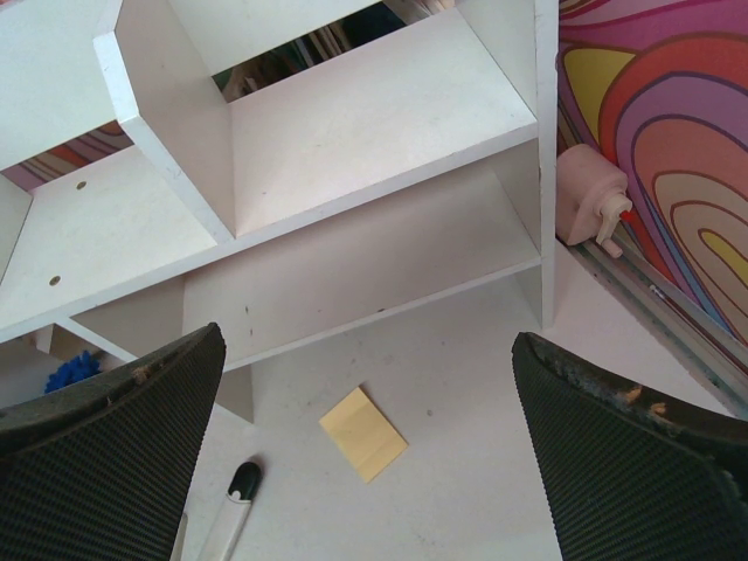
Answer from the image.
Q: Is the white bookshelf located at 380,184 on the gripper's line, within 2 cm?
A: No.
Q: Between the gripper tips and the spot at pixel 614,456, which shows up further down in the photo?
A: The spot at pixel 614,456.
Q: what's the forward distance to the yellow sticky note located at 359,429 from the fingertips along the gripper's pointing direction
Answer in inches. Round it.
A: Roughly 4 in.
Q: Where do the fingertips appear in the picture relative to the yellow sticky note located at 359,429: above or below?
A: Above.
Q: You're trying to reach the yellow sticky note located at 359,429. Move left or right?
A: Left.
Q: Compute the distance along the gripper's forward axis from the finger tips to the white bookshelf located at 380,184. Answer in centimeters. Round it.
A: Roughly 13 cm.
